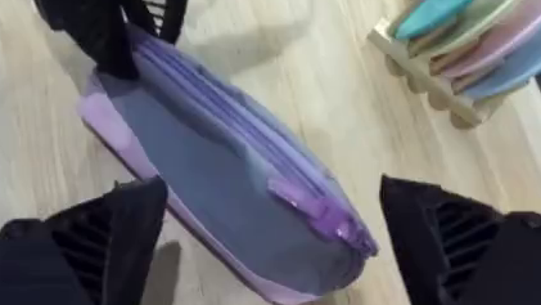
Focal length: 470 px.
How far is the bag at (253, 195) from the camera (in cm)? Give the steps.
Physical span: about 17.8 cm
Opposite edges: (139, 80), (344, 286)
Span in the image = sqrt((344 - 139)^2 + (286 - 80)^2) = 291 px
Depth = focal length * physical span / span in the image = 470 * 17.8 / 291 = 28.7 cm
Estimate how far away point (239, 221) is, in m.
0.282
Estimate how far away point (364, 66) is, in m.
0.413
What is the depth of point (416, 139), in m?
0.406
